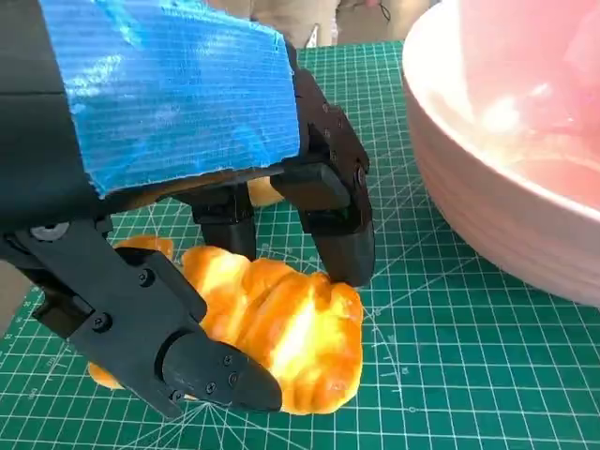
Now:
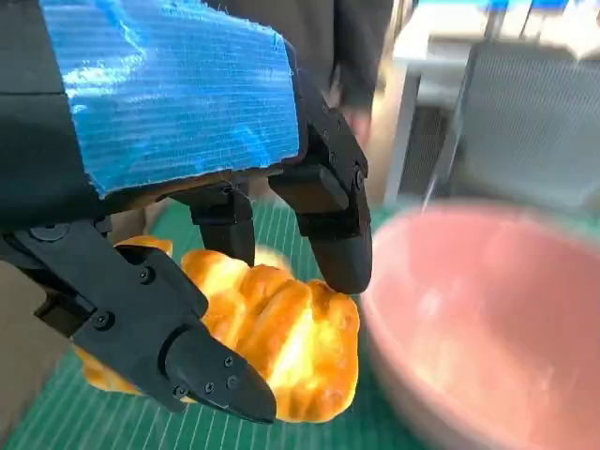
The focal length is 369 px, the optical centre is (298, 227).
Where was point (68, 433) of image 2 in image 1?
hidden
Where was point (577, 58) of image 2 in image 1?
out of view
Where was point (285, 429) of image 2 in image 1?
hidden
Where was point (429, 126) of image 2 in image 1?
out of view
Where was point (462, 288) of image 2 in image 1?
[539, 105]
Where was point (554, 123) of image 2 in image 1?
out of view
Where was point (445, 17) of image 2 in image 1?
out of view
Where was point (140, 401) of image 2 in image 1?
hidden
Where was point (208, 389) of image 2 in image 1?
on the gripper
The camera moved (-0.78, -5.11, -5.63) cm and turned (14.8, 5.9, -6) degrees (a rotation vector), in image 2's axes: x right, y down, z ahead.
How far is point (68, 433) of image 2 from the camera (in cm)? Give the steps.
In image 1: hidden, so can't triangulate
Estimated depth ≈ 23.3 cm
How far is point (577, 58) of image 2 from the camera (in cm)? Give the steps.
In image 1: out of view, so can't triangulate
Estimated depth ≈ 76.6 cm
